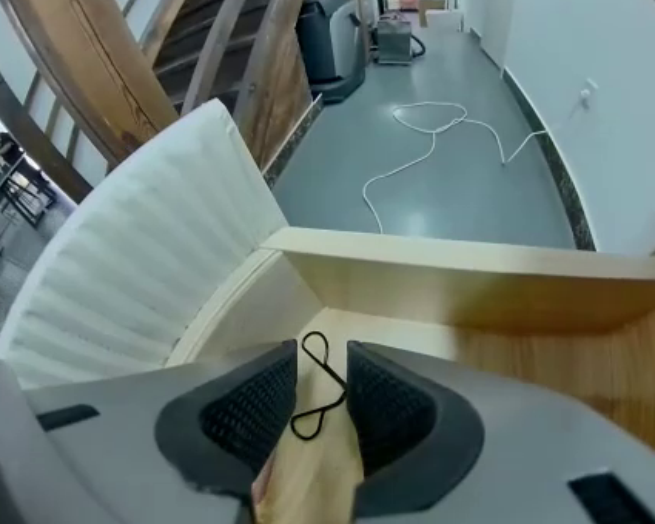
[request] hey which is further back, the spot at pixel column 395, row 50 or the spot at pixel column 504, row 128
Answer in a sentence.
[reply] Measured from the camera, the farther of the spot at pixel column 395, row 50 and the spot at pixel column 504, row 128 is the spot at pixel column 395, row 50.
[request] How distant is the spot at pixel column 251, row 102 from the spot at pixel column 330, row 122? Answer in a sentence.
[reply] The actual distance between the spot at pixel column 330, row 122 and the spot at pixel column 251, row 102 is close to 20.5 inches.
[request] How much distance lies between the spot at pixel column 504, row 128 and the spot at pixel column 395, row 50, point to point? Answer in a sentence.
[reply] The direct distance between the spot at pixel column 504, row 128 and the spot at pixel column 395, row 50 works out to 53.2 inches.
